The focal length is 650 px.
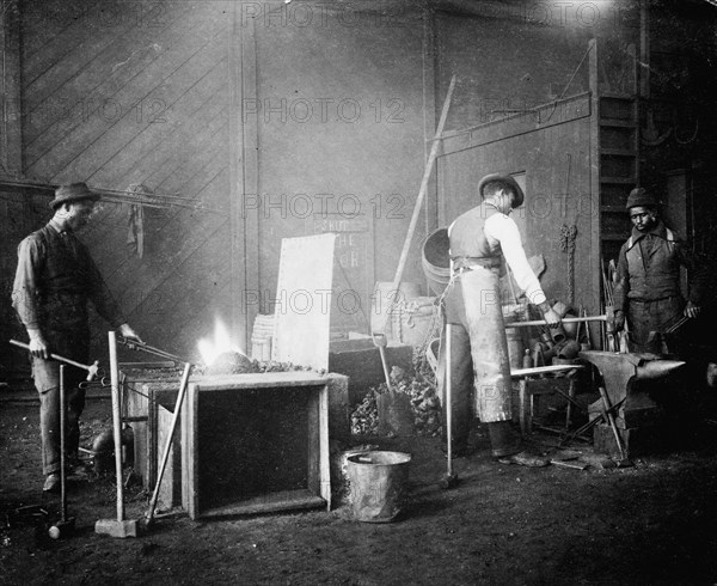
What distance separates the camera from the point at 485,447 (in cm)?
623

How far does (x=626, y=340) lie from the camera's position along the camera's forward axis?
7680mm

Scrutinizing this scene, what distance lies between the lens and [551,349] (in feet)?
26.4

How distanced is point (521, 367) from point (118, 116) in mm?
6580

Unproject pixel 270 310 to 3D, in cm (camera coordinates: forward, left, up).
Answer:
(1012, 136, -27)

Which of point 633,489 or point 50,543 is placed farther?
point 633,489

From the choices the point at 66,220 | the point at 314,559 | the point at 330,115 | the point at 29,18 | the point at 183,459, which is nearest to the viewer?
the point at 314,559

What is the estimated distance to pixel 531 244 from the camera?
945cm

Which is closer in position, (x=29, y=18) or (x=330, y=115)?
(x=29, y=18)

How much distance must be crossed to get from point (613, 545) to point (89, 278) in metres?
4.52

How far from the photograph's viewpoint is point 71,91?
913 cm

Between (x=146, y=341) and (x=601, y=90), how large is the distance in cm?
724

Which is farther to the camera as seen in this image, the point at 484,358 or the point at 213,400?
the point at 484,358

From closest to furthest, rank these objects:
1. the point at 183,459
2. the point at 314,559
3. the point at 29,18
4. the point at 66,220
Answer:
the point at 314,559
the point at 183,459
the point at 66,220
the point at 29,18

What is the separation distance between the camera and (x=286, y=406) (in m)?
4.87

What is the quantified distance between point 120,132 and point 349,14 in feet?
13.7

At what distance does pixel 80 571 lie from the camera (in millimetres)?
3561

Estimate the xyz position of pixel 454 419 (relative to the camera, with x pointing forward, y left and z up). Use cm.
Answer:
(593, -88, -115)

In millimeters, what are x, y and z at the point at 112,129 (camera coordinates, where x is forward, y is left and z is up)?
(9344, 3518, 2337)

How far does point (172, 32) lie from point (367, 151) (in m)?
3.46

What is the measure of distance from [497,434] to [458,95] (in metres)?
7.36

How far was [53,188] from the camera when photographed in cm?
838

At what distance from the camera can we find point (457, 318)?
600cm
